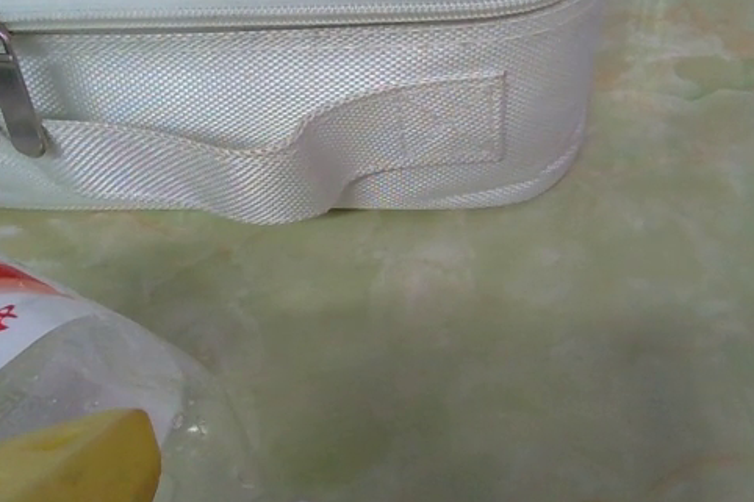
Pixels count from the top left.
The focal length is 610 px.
the white latched case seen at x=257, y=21 left-right relation to gripper ... left
forward distance from the fingertips along the gripper's pointing direction to the white latched case ... 9cm
